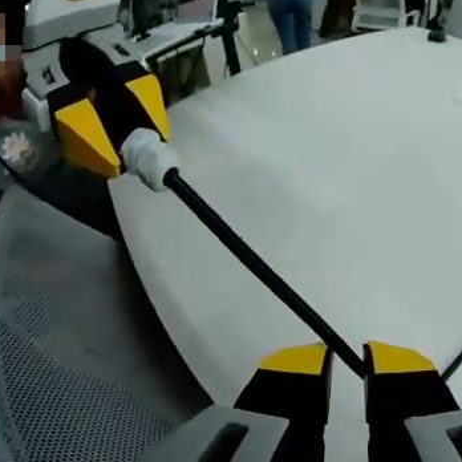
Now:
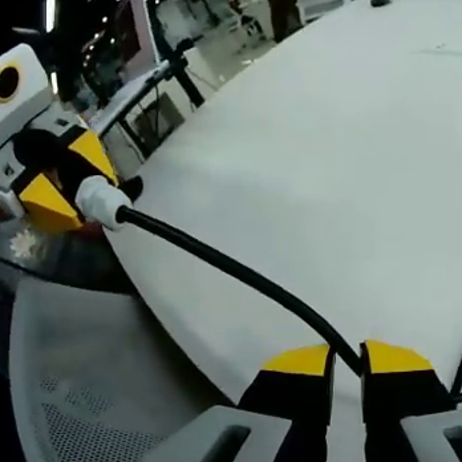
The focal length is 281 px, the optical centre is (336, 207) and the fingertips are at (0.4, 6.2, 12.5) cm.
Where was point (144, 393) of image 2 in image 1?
[94, 331]
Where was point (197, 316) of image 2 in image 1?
[180, 284]
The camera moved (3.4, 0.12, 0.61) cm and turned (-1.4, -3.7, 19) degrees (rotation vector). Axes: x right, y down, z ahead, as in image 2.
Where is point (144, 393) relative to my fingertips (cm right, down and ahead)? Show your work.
Match in image 1: (94, 331)
Lens distortion: too large to triangulate
Estimated depth: about 16.7 cm
Right of the camera: about -17.5 cm
Down from the camera: about 16.9 cm
From the fingertips = (right, down, depth) - fingertips = (-17.5, 16.9, 16.7) - (0.4, 6.2, 12.5) = (-17.9, 10.7, 4.2) cm
If I closed now, would that point be between the fingertips? no
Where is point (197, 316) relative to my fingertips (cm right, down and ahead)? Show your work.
Match in image 1: (180, 284)
Lens distortion: too large to triangulate
Estimated depth: about 24.1 cm
Right of the camera: about -13.9 cm
Down from the camera: about 10.9 cm
From the fingertips = (right, down, depth) - fingertips = (-13.9, 10.9, 24.1) - (0.4, 6.2, 12.5) = (-14.3, 4.7, 11.6) cm
If I closed now, would that point be between the fingertips? no
